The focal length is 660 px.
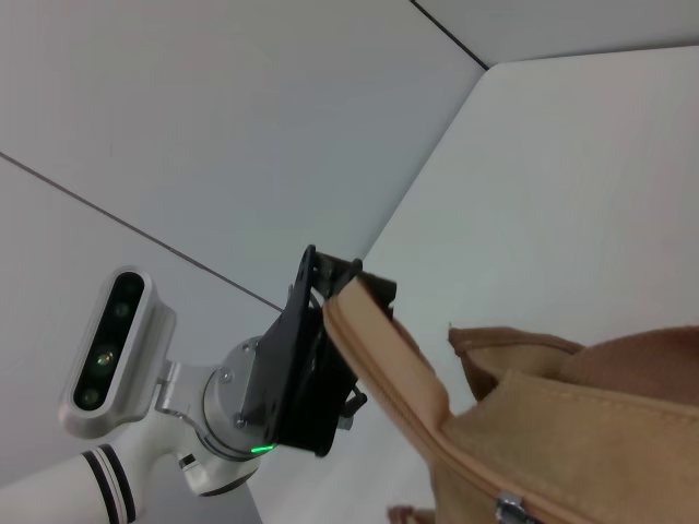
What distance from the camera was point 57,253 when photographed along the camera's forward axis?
72.0cm

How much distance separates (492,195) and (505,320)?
0.534 feet

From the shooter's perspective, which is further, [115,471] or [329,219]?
[329,219]

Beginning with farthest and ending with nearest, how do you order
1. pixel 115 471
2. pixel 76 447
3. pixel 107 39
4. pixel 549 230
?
pixel 76 447
pixel 107 39
pixel 549 230
pixel 115 471

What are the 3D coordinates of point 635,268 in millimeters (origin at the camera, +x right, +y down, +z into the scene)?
(202, 3, 485)

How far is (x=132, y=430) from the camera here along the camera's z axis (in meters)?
0.540

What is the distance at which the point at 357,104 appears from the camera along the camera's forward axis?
800 mm

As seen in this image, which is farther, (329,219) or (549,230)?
(329,219)

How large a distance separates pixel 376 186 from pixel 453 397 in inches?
13.56

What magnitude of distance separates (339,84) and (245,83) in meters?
0.112

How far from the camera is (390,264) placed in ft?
2.553

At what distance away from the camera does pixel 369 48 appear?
78.9cm

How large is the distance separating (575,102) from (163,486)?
0.654 metres

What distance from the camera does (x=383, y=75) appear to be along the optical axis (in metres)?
0.803

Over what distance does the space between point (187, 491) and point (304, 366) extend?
0.613m

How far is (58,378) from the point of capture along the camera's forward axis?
0.754 meters

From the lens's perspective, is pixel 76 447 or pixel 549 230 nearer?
pixel 549 230

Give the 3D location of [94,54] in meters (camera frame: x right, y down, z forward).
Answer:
(-0.269, -0.215, 0.686)

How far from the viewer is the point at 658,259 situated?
47.3 centimetres

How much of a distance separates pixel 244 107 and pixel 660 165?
17.50 inches

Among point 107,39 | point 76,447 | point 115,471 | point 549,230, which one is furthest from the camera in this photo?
point 76,447

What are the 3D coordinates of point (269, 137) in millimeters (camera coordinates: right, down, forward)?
(-102, -148, 771)

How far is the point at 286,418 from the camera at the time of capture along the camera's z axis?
12.39 inches
